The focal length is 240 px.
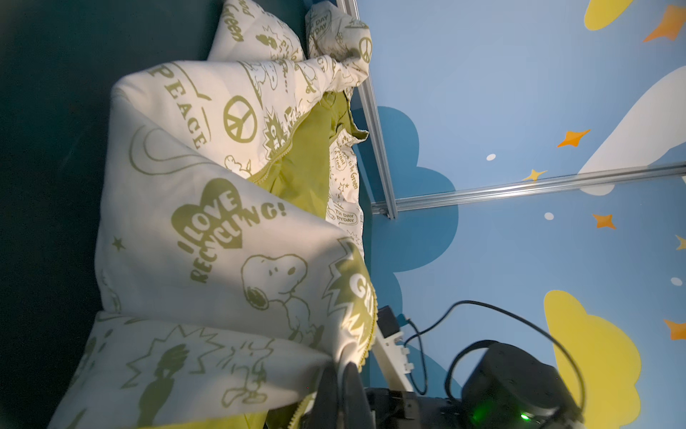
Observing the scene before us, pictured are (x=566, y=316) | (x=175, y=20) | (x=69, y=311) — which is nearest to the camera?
(x=69, y=311)

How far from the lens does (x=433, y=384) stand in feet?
2.308

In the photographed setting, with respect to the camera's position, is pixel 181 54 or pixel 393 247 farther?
pixel 393 247

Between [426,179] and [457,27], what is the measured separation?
0.430m

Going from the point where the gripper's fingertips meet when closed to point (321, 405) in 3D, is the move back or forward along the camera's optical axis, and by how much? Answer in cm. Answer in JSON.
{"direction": "back", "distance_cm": 2.2}

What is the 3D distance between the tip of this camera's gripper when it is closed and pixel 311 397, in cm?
1.7

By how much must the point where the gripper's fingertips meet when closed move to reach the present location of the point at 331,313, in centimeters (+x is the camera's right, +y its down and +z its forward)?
(-0.2, -1.9, 1.3)

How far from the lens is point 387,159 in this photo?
0.725 meters

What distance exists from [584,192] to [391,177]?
1.952 ft

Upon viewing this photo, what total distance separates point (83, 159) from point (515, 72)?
714 millimetres

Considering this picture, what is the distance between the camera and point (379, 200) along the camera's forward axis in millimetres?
936

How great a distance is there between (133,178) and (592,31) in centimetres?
73.9

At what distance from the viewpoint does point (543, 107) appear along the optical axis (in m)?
0.579

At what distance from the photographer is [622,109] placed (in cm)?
56.0

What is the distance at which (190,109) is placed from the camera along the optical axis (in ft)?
0.499

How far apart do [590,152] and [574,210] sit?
0.163 m

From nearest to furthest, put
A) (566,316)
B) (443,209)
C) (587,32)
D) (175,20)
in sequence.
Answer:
(175,20) < (587,32) < (566,316) < (443,209)

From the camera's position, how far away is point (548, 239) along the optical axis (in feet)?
2.415

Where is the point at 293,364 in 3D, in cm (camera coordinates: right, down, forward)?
(-1.8, 4.9, 9.8)

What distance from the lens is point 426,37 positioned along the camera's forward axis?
48.2cm

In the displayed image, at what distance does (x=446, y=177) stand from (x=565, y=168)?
13.12 inches

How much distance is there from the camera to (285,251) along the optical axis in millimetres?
126

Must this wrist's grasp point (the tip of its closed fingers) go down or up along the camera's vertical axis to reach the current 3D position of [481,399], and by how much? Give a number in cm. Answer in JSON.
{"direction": "down", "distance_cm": 8.1}

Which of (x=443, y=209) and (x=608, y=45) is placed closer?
(x=608, y=45)

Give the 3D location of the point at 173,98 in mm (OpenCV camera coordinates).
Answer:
(-99, -78, 145)

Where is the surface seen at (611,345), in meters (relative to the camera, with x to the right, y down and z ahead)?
(0.698, 0.256, 0.606)

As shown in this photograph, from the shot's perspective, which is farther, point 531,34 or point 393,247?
point 393,247
